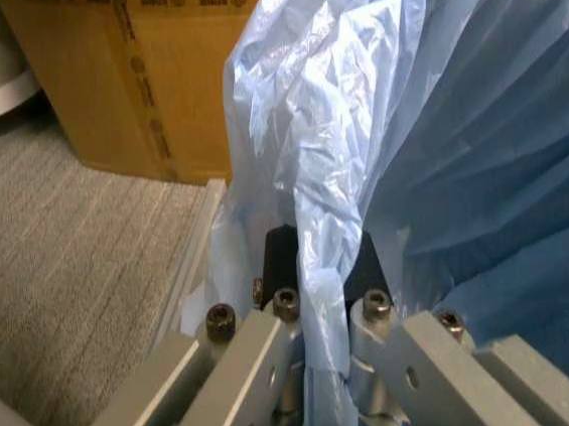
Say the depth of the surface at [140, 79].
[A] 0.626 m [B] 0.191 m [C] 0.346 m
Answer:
[A] 0.626 m
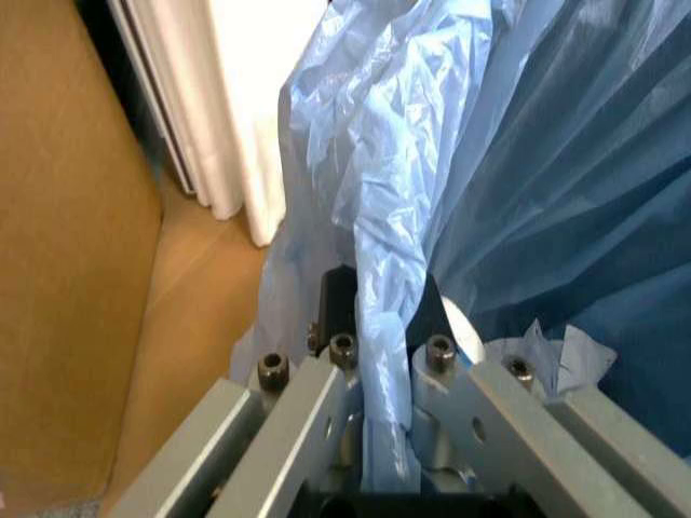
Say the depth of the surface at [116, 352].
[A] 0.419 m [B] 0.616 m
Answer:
[A] 0.419 m
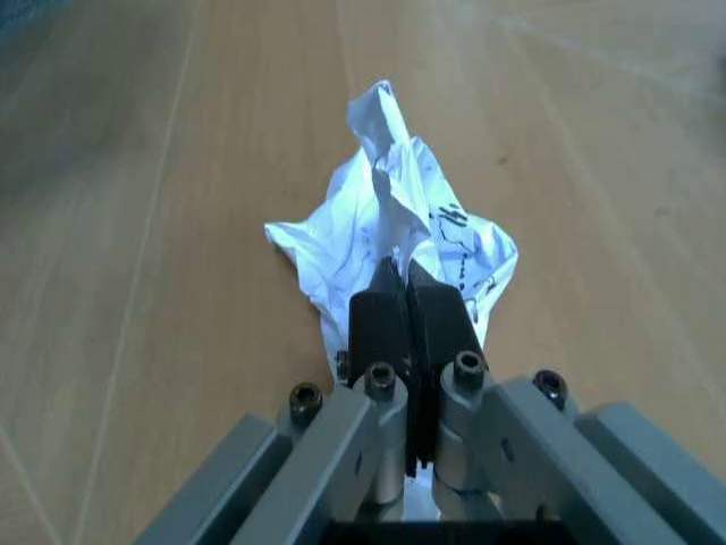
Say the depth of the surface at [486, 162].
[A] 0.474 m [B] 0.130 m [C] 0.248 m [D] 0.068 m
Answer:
[C] 0.248 m
